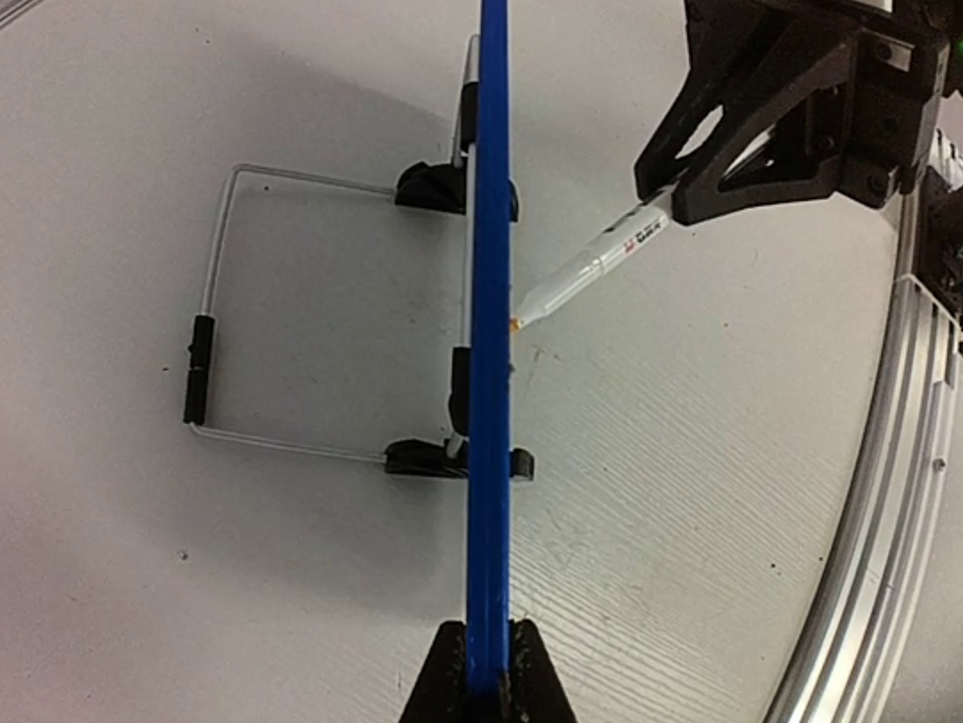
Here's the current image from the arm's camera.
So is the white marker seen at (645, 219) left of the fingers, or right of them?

right

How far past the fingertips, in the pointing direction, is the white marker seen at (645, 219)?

108 mm

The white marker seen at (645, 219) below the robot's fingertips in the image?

no

